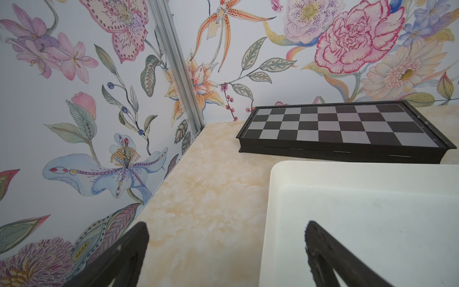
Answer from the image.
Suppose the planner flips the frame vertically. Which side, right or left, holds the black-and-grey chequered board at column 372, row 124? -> right
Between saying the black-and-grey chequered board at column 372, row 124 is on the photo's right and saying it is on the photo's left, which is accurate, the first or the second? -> the first
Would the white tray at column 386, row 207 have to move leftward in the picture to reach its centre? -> yes
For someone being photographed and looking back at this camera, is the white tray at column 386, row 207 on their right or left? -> left
